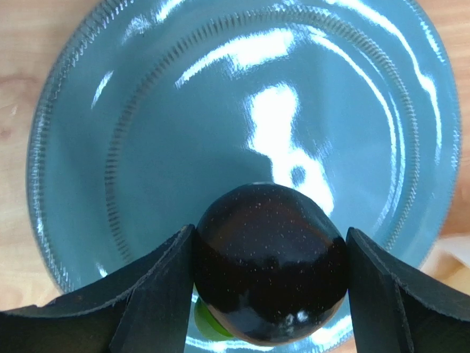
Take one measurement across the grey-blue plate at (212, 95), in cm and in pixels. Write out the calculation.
Actual size ≈ 20.9 cm
Opposite edges: (29, 149), (459, 116)
Apparent size = √((459 − 29)² + (149 − 116)²) = 431 px
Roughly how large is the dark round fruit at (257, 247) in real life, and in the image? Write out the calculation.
Actual size ≈ 6.0 cm
Opposite edges: (221, 197), (315, 329)
Apparent size = √((315 − 221)² + (329 − 197)²) = 162 px
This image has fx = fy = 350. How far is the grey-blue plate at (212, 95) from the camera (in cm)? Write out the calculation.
Depth = focal length × actual size / apparent size = 350 × 20.9 / 431 = 17.0 cm
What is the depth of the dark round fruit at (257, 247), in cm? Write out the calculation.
Depth = focal length × actual size / apparent size = 350 × 6.0 / 162 = 13.0 cm
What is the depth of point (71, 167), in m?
0.14
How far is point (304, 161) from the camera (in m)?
0.18
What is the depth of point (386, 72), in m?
0.18
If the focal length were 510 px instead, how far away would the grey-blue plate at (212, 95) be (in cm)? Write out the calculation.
Depth = focal length × actual size / apparent size = 510 × 20.9 / 431 = 24.7 cm
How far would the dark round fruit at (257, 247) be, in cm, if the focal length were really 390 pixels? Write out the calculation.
Depth = focal length × actual size / apparent size = 390 × 6.0 / 162 = 14.4 cm
